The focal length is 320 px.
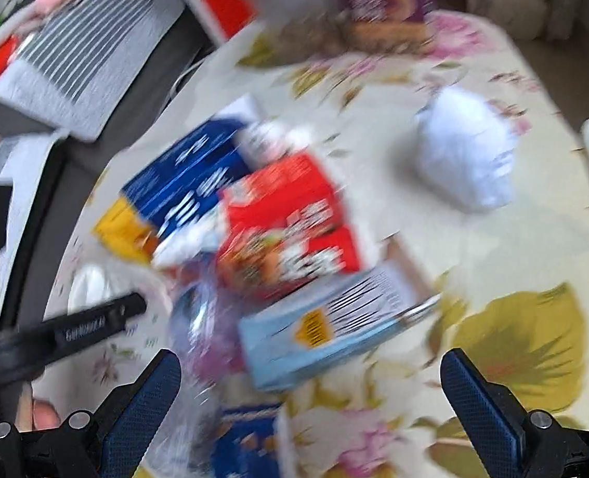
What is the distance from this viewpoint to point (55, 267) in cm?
56.2

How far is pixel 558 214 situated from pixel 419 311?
0.142m

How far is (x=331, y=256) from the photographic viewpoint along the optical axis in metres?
0.152

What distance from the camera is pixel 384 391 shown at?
0.580 ft

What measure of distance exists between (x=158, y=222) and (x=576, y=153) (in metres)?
0.371

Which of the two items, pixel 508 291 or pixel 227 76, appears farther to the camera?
pixel 227 76

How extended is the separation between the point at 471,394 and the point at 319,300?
0.122 m

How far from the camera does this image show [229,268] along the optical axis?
0.563ft

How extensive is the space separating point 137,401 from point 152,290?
22.2 cm

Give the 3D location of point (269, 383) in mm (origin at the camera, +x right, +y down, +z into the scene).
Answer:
(-16, 84, 173)

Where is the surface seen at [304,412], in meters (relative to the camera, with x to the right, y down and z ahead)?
(0.005, 0.113, 0.188)

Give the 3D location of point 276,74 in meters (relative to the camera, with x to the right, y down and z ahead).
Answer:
(-0.025, -0.207, 0.366)

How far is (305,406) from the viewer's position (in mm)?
189

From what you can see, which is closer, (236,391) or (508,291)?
(508,291)

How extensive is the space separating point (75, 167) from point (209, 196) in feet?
1.977

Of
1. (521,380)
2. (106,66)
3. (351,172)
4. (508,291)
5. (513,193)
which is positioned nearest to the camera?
(521,380)

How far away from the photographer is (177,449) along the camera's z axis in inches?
8.04

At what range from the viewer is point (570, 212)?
17.4 centimetres

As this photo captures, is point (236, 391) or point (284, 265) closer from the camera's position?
point (284, 265)

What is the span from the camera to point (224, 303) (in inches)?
9.70

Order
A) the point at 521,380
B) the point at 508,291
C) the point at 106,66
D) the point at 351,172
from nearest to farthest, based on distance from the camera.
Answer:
the point at 521,380, the point at 508,291, the point at 351,172, the point at 106,66

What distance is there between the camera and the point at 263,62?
0.390 metres

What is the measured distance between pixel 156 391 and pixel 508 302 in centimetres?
20.1
